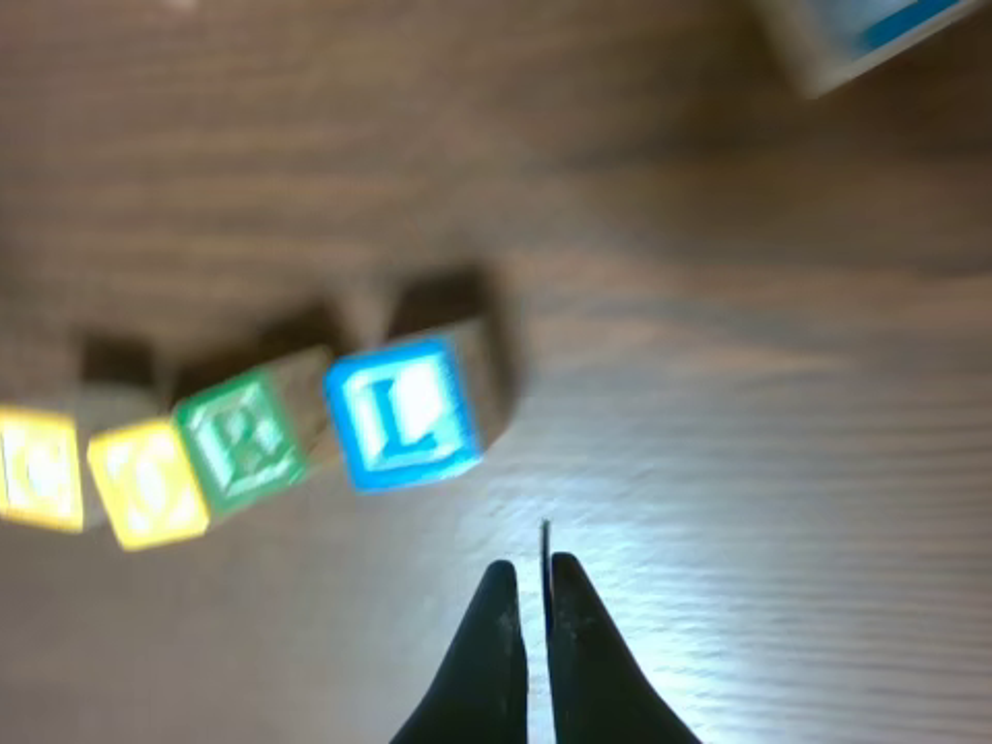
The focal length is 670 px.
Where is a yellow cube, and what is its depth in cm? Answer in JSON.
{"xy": [141, 468], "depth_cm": 17.1}
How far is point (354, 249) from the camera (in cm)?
17.7
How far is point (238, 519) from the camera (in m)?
0.204
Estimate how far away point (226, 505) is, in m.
0.166
